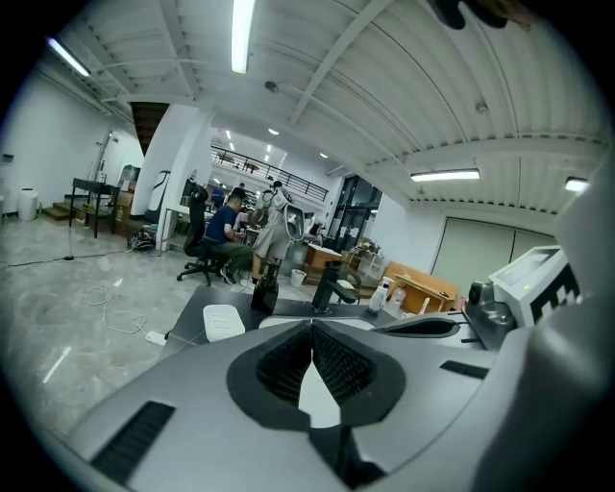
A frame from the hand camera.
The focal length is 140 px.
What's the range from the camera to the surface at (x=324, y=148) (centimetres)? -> 244.4 cm
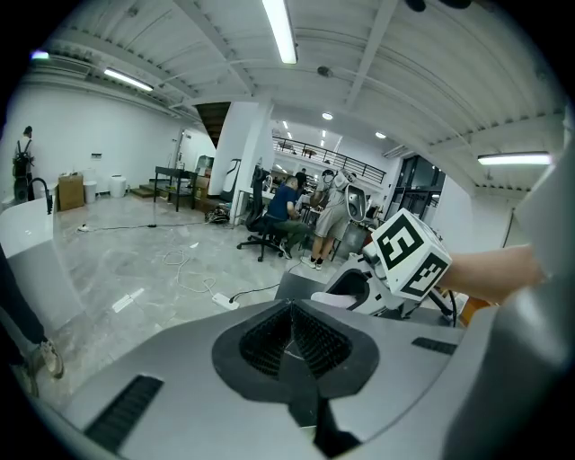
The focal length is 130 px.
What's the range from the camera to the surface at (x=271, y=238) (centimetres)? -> 206.3 cm
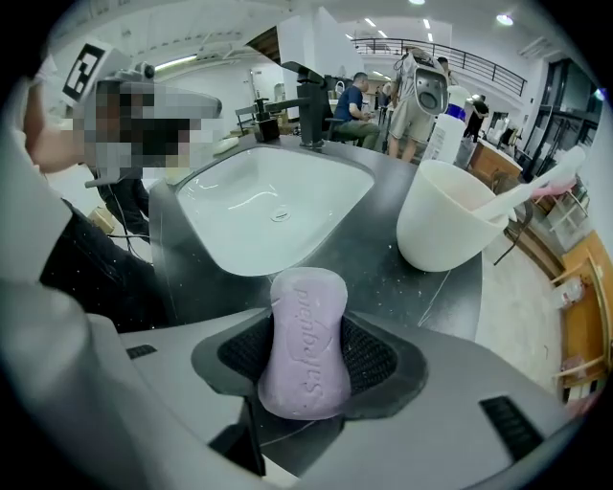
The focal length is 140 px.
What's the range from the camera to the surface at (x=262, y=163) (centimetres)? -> 43.1 cm
